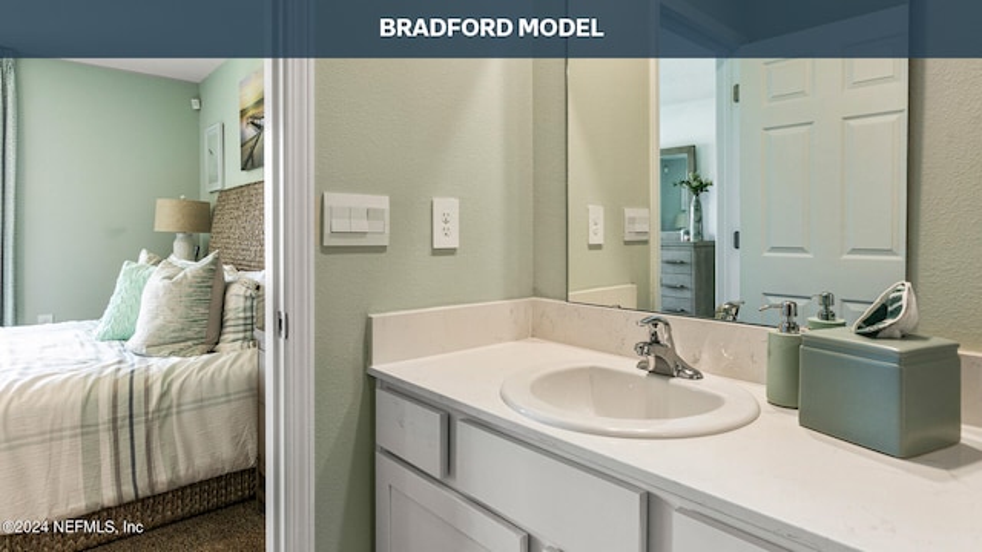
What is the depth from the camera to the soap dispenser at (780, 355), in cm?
91.6
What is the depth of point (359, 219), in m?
1.20
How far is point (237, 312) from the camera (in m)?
2.47
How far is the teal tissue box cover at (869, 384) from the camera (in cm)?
72.7
